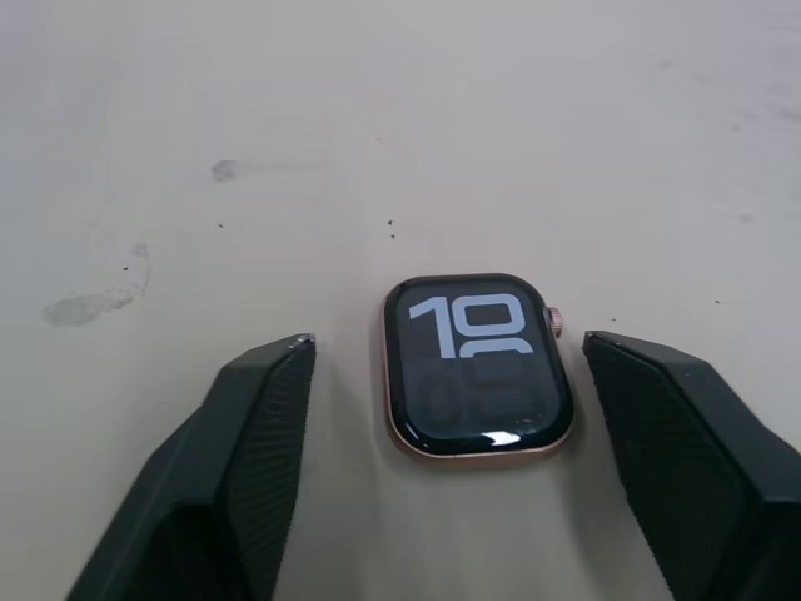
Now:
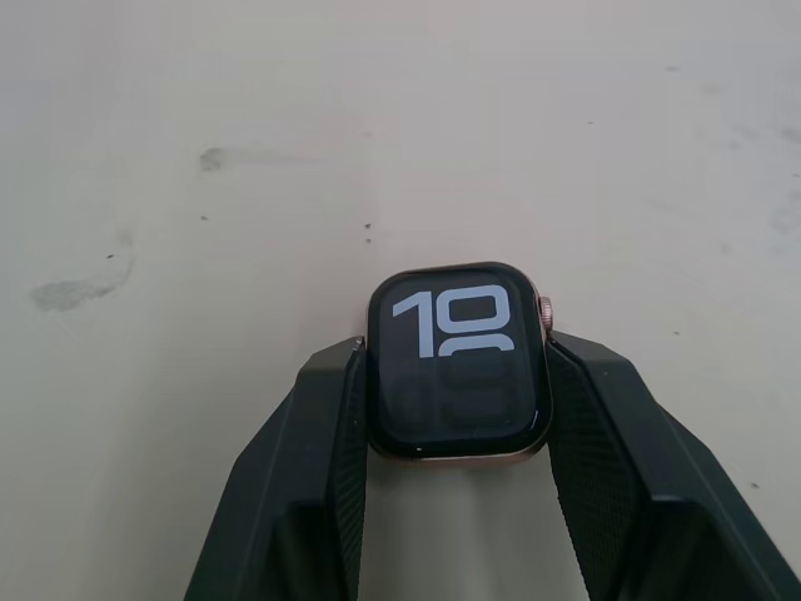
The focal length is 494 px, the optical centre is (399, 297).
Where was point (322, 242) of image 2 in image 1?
[341, 241]
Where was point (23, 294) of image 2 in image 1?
[35, 312]
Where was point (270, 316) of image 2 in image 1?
[297, 314]
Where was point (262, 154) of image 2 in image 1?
[272, 164]
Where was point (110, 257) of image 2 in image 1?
[125, 269]
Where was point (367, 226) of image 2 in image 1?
[389, 222]
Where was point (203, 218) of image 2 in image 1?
[218, 226]
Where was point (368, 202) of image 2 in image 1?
[383, 201]
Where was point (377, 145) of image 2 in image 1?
[386, 149]
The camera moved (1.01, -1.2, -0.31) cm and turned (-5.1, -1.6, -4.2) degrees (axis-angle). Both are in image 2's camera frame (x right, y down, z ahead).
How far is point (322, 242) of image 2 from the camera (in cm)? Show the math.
Match in image 1: (341, 241)
Lens distortion: small
Corrected for the turn = (341, 241) rotated by (5.1, 1.6, 4.2) degrees = (360, 192)
Shift in y = 192 - 242 = -50 px
Pixels from centre = 192 - 297 = -105 px
Depth = (focal length × move down - pixels from centre × move ahead) / shift = (494 × (-1.2) - (-105) × (-0.31)) / (-50) = (-592.8 - 32.55) / (-50) = -625.35 / (-50) = 12.5 cm
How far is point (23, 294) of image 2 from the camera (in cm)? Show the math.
Match in image 1: (35, 312)
Lens distortion: small
Corrected for the turn = (35, 312) rotated by (5.1, 1.6, 4.2) degrees = (56, 242)
Shift in y = 242 - 294 = -52 px
Pixels from centre = 242 - 297 = -55 px
Depth = (focal length × move down - pixels from centre × move ahead) / shift = (494 × (-1.2) - (-55) × (-0.31)) / (-52) = (-592.8 - 17.05) / (-52) = -609.85 / (-52) = 11.7 cm
